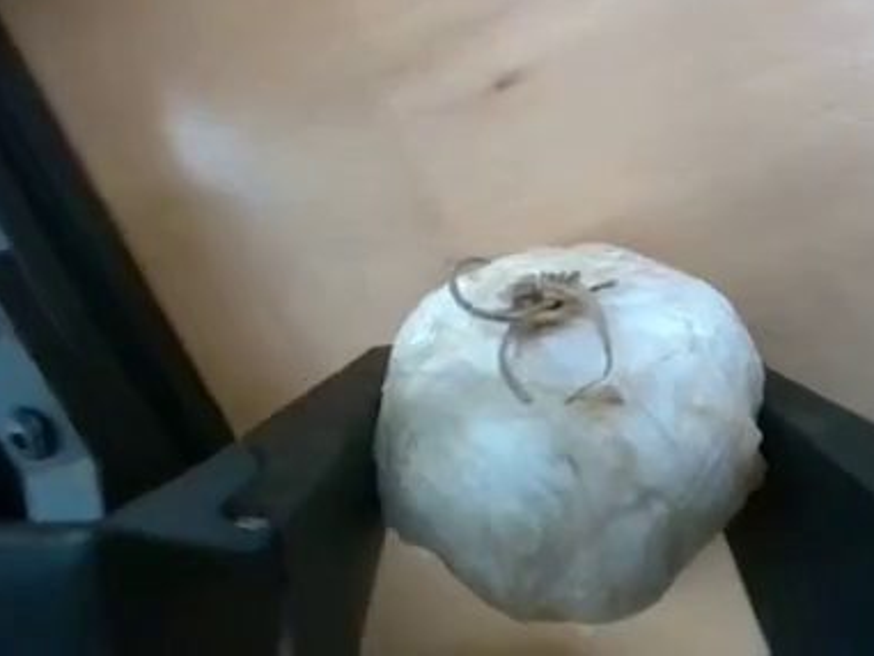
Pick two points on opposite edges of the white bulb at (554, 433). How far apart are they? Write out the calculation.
Actual span ≈ 4.2 cm
Opposite edges: (377, 433), (760, 433)
Apparent span = 760 − 377 = 383 px
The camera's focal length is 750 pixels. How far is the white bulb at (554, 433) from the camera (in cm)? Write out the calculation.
Depth = focal length × actual span ÷ apparent span = 750 × 4.2 ÷ 383 = 8.2 cm
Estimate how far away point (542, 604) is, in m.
0.078
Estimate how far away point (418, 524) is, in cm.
8.1
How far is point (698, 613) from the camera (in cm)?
12.4
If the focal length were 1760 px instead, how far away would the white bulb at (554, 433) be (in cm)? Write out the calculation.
Depth = focal length × actual span ÷ apparent span = 1760 × 4.2 ÷ 383 = 19.3 cm
